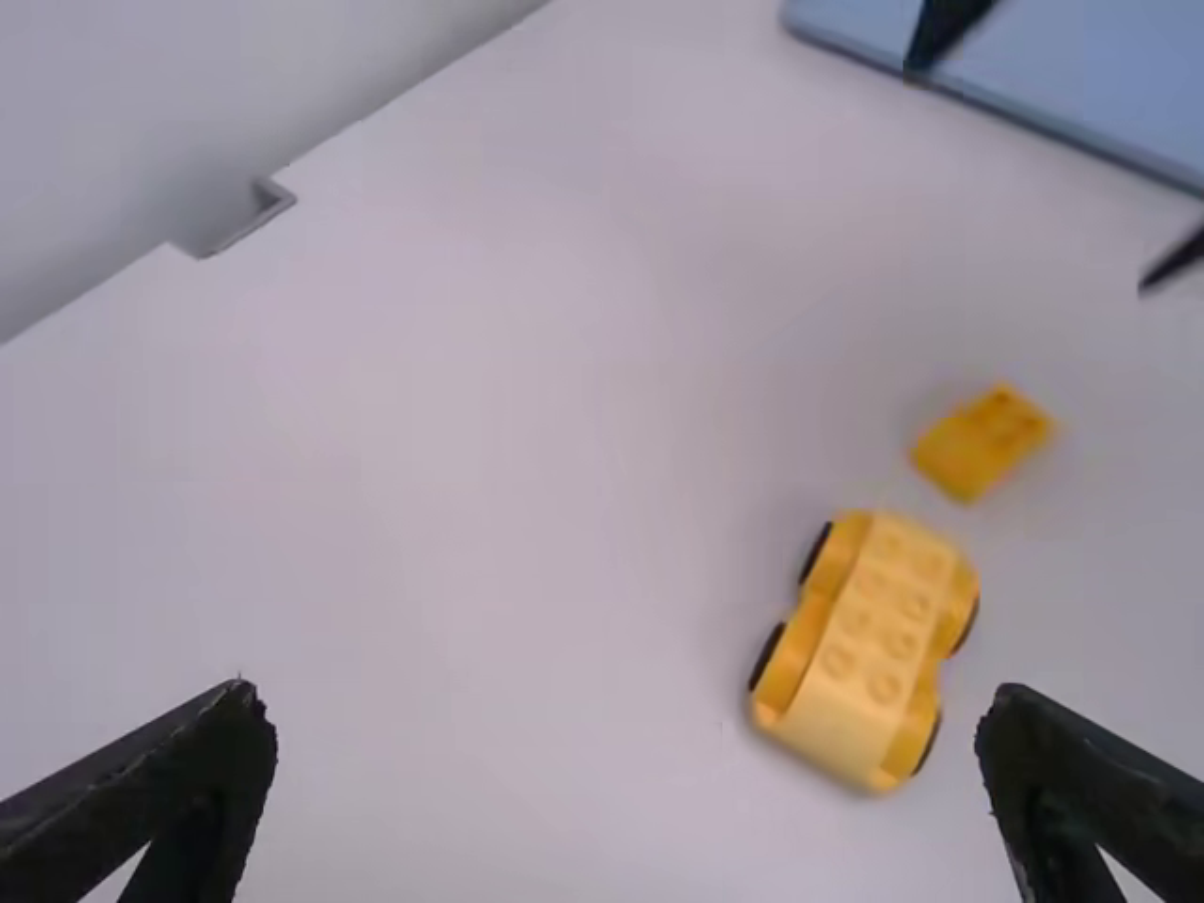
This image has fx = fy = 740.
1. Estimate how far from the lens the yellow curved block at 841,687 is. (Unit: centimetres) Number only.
23.3
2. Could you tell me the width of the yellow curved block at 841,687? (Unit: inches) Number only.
1.9
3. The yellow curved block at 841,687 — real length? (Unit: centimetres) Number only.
9.0
